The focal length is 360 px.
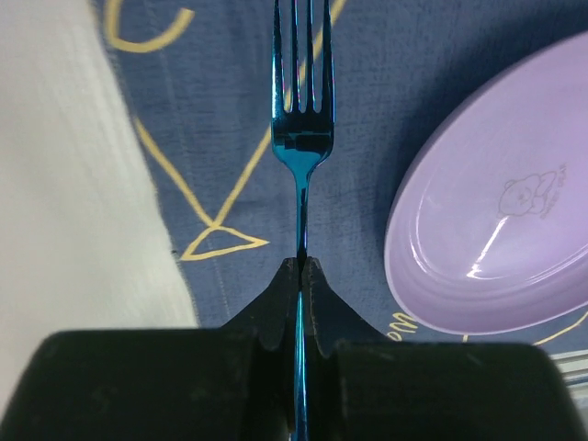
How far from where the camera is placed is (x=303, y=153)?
130 millimetres

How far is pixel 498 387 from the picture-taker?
3.0 cm

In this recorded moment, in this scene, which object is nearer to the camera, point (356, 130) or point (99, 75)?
point (99, 75)

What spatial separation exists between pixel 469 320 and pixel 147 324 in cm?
22.6

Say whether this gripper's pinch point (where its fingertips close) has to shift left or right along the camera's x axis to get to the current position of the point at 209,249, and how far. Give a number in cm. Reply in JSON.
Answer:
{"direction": "left", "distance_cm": 5.2}

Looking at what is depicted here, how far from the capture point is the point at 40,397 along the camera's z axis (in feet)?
0.101

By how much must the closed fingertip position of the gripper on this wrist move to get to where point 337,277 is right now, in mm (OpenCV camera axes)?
(24, 17, 84)

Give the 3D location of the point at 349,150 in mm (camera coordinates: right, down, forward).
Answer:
(26, -36, 181)

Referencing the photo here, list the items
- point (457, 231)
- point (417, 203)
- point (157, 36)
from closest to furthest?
1. point (157, 36)
2. point (417, 203)
3. point (457, 231)

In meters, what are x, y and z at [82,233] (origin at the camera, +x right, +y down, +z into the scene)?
(-0.115, 0.007, 0.189)

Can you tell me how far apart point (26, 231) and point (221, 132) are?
0.117 m

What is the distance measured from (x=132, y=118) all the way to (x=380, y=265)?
16.4cm

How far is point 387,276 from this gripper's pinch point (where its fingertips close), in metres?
0.077

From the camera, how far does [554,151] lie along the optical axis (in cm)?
19.8

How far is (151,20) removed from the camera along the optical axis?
5.37 inches

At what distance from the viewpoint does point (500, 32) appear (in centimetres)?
15.7

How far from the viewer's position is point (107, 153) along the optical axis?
0.166 meters

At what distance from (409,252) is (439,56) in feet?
0.357

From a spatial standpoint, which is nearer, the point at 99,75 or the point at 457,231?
the point at 99,75

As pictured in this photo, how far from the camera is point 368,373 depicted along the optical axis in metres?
0.031

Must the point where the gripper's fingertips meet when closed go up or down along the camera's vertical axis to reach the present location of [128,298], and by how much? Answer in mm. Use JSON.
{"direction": "down", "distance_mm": 29}

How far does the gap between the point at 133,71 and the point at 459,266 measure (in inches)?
8.71

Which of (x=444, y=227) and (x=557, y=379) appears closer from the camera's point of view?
(x=557, y=379)

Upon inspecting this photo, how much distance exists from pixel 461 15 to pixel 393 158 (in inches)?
2.71

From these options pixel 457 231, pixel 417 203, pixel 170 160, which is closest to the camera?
pixel 170 160

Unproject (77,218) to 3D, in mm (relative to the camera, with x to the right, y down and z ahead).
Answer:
(-114, -1, 184)

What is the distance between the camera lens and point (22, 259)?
0.194 meters
